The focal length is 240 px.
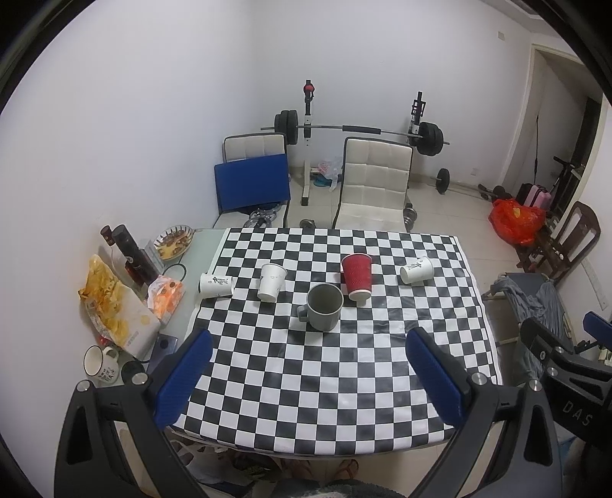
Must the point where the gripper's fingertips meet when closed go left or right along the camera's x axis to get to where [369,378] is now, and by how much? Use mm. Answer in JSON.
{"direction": "right", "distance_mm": 136}

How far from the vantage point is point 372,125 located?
1911mm

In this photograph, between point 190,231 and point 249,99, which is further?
point 249,99

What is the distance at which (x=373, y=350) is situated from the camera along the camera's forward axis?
505 mm

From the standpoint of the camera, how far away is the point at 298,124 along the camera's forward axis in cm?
189.5

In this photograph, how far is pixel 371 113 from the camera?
5.981 ft

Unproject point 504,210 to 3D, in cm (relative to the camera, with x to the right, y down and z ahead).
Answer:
(188.6, -48.0, 163.5)

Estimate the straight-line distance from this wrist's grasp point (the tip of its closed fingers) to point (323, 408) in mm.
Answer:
401

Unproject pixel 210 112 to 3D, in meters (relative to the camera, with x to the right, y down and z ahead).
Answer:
(-0.517, -0.790, 1.001)

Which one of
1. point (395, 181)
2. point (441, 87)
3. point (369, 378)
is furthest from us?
point (441, 87)

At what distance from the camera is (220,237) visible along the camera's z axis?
0.766m

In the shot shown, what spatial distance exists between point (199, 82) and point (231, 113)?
0.448 metres

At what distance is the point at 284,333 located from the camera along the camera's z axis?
542 mm

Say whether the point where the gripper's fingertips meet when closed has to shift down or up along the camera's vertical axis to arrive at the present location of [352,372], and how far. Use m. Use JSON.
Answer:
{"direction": "down", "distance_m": 0.213}

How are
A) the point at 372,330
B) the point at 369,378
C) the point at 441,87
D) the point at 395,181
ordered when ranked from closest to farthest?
the point at 369,378
the point at 372,330
the point at 395,181
the point at 441,87

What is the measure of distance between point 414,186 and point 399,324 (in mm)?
2144

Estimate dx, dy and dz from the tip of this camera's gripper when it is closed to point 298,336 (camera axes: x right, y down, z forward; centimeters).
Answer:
(-2.2, 14.4, 40.5)

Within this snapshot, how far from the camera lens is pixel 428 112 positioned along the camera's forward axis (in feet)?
5.659

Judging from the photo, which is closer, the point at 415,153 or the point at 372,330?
the point at 372,330

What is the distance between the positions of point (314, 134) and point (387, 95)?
2.614ft

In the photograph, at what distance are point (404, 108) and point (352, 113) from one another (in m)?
0.508

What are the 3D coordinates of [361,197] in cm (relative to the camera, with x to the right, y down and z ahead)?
(30.8, -36.1, 129.6)

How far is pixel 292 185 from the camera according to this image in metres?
2.252

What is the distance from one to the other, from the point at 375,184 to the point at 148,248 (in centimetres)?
115.0

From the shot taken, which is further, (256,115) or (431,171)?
(431,171)

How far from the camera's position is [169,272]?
2.190ft

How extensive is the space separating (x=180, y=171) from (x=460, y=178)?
9.050 ft
